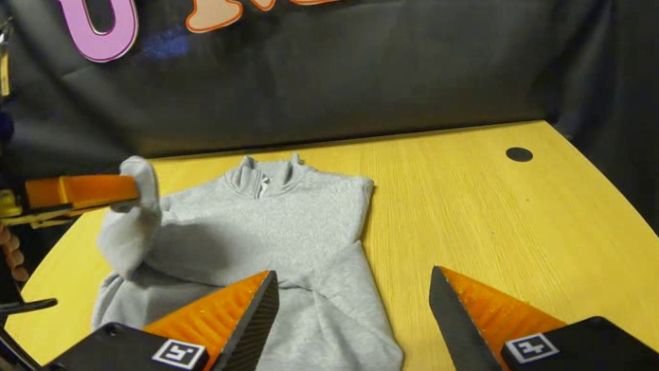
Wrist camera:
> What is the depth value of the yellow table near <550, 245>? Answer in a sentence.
The yellow table near <550, 245> is at a depth of 12.5 inches.
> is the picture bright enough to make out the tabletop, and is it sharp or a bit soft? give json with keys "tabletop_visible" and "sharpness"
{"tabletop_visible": true, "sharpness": "a bit soft"}
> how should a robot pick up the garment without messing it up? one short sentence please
pinch the fabric gently at an edge and lift slowly so it doesn't bunch up or snag.
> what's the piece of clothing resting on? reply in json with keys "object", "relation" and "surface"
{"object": "clothing", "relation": "on", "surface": "table"}
